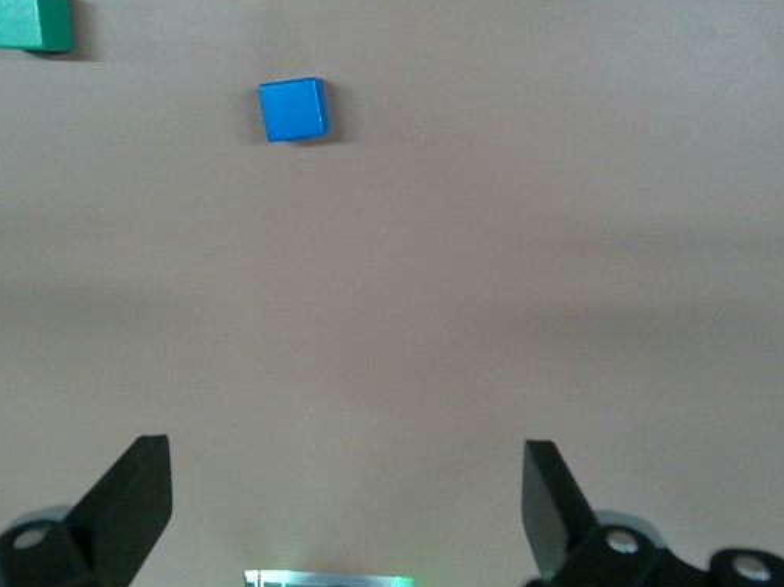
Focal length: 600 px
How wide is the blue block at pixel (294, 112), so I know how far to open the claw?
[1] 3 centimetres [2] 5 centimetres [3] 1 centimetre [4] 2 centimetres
2
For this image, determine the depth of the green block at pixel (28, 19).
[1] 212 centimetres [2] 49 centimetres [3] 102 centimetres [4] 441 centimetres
2
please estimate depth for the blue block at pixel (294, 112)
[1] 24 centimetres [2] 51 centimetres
2
